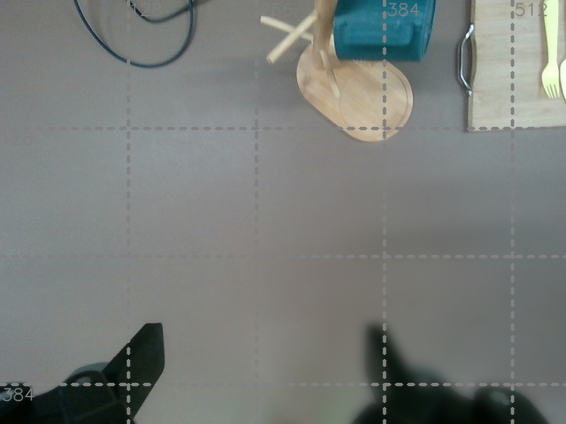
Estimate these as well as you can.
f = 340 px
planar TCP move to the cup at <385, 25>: 0.116 metres right, 0.247 metres up.
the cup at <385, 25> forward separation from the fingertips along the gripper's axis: 0.222 metres.
